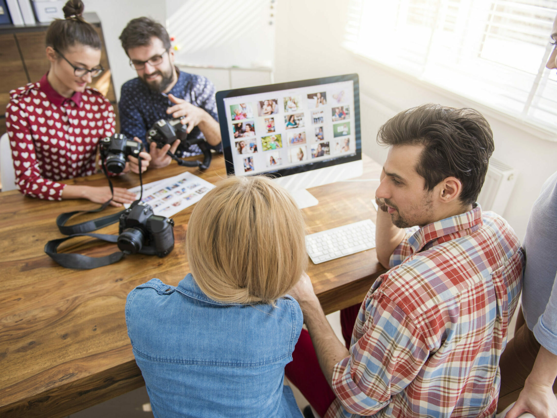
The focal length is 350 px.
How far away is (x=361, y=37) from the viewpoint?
98.4 inches

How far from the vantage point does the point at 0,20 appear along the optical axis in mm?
2643

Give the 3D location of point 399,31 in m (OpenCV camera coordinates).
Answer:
(0.79, -1.15, 2.30)

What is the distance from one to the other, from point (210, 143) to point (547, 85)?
1.59 metres

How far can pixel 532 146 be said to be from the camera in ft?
5.26

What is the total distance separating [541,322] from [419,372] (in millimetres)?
316

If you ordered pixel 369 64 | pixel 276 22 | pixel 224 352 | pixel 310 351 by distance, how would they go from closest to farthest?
pixel 224 352 < pixel 310 351 < pixel 369 64 < pixel 276 22

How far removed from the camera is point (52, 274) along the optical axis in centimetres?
111

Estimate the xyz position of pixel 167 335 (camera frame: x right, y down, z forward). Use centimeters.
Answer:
(-23, 27, 74)

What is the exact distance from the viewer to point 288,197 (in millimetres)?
806

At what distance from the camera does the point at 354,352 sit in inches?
34.4

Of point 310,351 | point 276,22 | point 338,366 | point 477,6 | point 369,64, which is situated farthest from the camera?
point 276,22

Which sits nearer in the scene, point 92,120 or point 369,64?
point 92,120

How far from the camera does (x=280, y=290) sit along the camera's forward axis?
0.81 m

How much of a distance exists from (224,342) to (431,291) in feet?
1.53

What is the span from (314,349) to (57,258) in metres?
0.85

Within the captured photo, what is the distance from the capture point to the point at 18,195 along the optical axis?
1.45 meters

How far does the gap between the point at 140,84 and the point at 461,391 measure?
6.70 feet

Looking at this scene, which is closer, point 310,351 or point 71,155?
point 310,351

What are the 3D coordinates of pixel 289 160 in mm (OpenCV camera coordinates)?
(42, -191, 1384)

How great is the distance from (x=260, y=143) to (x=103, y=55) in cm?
246

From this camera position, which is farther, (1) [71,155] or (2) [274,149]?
(1) [71,155]

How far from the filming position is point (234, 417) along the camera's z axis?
78 centimetres
